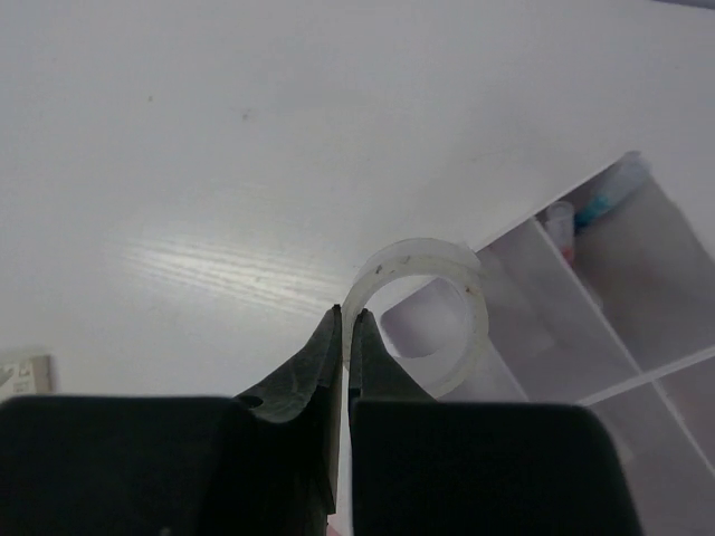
For the spot at pixel (370,369) versus the spot at pixel (429,104), closer to the camera is the spot at pixel (370,369).
The camera depth at the spot at pixel (370,109) is 34.1cm.
Seen from the camera, the spot at pixel (491,218) lies at a depth of 33.1cm.
